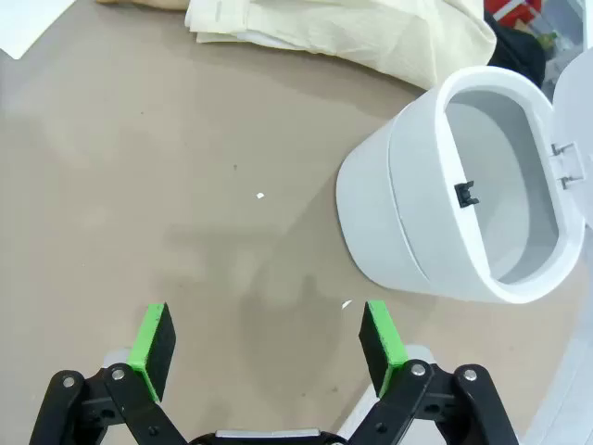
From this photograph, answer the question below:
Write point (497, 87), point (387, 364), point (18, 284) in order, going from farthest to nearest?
point (18, 284) > point (497, 87) > point (387, 364)

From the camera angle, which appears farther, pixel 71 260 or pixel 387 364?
pixel 71 260

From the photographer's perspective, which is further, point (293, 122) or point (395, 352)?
point (293, 122)

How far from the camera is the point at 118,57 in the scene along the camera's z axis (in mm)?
235

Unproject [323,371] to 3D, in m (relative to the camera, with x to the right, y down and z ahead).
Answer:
(0.021, 0.113, 0.255)

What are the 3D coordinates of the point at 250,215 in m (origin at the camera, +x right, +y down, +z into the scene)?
(-0.035, -0.011, 0.252)

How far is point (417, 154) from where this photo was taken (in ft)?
0.521

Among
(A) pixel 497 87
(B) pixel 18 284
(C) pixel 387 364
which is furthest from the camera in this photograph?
(B) pixel 18 284

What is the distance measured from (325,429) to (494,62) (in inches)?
48.98

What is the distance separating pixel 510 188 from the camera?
22.0 cm

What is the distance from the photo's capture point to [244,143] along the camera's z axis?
0.837 ft

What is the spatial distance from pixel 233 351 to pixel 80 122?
0.220 metres

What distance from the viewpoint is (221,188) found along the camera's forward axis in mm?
248

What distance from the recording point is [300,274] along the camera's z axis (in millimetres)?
257

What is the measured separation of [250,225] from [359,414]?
180 millimetres

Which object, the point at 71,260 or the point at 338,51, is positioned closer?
the point at 71,260

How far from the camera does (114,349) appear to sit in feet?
0.713

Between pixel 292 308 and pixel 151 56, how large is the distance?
240 millimetres

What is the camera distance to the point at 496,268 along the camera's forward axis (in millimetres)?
212

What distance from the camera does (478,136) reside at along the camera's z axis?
0.228m

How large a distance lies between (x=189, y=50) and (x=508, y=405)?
0.499m

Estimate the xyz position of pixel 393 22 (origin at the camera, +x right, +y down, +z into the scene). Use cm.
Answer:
(7.6, -16.5, 22.5)

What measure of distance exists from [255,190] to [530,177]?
206mm
